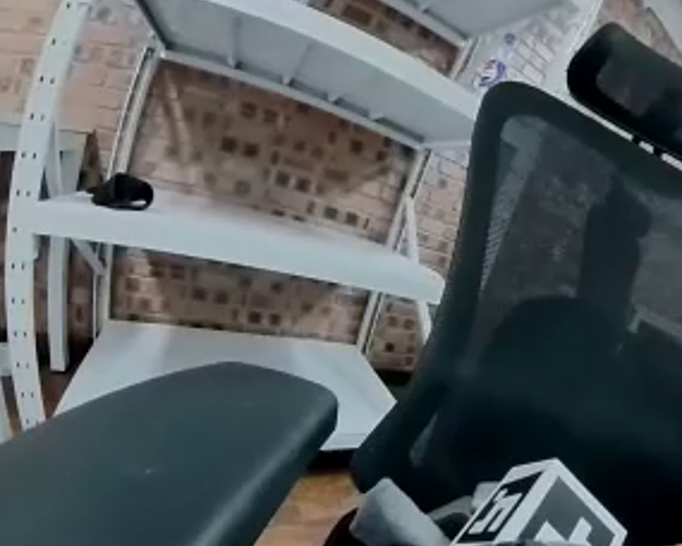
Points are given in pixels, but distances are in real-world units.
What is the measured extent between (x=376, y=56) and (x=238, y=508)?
2.513ft

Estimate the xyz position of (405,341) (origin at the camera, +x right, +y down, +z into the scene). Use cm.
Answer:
(27.3, 29.6, 159.9)

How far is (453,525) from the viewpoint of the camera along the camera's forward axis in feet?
0.759

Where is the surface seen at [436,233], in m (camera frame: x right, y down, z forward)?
(0.378, -0.171, 1.502)

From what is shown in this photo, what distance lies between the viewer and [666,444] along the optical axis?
0.262 m

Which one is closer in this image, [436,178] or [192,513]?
[192,513]

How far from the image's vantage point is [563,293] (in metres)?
0.345

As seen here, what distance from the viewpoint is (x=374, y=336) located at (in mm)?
1555

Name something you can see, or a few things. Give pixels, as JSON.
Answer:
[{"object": "armrest", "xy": [58, 525]}]

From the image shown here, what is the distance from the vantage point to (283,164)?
132.3 centimetres

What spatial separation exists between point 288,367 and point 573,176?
1031 millimetres

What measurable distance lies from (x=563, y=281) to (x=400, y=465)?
0.889 ft

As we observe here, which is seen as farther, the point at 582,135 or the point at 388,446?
the point at 582,135

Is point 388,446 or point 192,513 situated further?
point 388,446

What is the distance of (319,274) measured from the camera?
0.790m

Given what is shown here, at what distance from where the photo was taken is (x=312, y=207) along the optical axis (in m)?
1.379

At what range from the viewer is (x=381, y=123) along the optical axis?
129.2 centimetres

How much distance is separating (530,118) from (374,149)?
99.0cm
